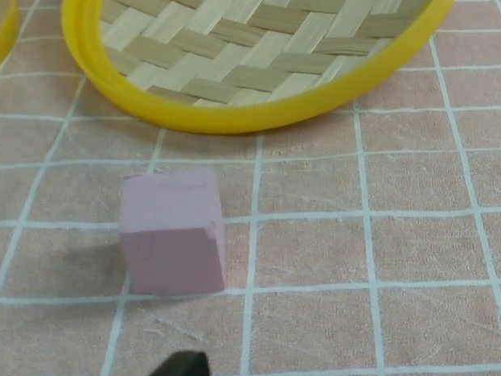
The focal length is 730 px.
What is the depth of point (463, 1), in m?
0.440
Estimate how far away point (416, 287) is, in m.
0.262
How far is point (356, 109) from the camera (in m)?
0.351
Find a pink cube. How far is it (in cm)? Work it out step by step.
Pixel: (172, 232)
Edge pixels: (164, 173), (178, 296)
Size in pixels = √((178 - 164)² + (296 - 173)²) = 124 px
Physical size ≈ 4.4 cm
Distance from the camera = focal length × physical size / size in pixels = 730 × 4.4 / 124 = 25.9 cm
